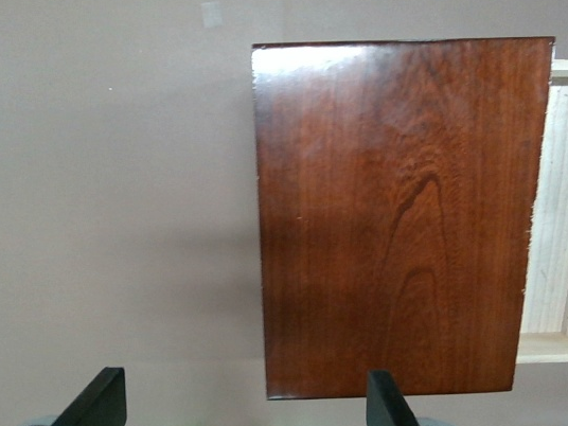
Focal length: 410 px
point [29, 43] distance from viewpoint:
21.0 in
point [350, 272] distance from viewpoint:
15.3 in
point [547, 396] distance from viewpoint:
26.1 in
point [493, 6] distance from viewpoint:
21.5 in
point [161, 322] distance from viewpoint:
24.2 in
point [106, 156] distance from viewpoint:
22.2 in
